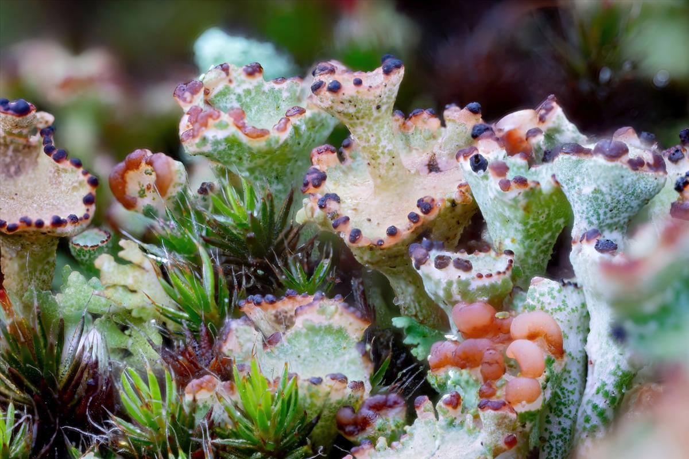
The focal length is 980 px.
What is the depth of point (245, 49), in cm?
7.6
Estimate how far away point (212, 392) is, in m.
0.051
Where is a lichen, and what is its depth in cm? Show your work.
Position in the image: (388, 175)
Edges: (361, 72), (427, 324)
Size in the image = √((427 - 361)² + (324 - 72)²) = 260 px
Actual size ≈ 1.5 cm
Distance from the camera = focal length × actual size / size in the image = 980 × 1.5 / 260 = 5.7 cm
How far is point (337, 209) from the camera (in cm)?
5.6
